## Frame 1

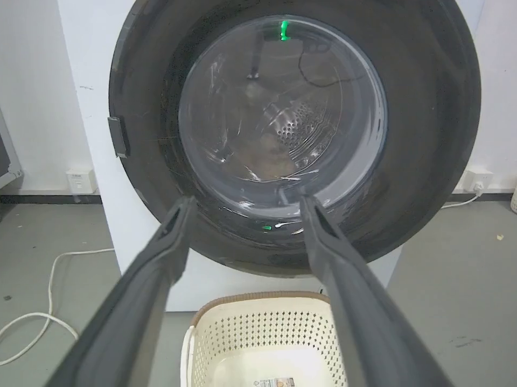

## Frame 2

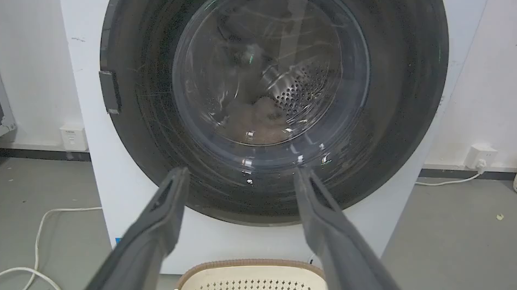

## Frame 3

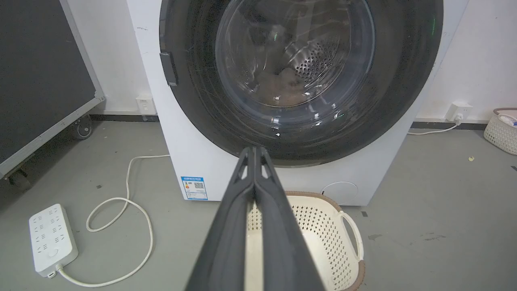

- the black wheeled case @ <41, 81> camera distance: 727 mm
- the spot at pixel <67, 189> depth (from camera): 746 mm
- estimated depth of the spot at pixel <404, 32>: 322 mm
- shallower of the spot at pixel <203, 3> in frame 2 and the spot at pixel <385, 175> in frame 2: the spot at pixel <203, 3> in frame 2
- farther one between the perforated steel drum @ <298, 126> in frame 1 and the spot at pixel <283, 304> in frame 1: the spot at pixel <283, 304> in frame 1
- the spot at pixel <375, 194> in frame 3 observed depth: 725 mm
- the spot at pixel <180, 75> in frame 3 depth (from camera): 387 mm
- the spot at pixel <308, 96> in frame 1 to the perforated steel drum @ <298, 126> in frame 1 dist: 53 mm
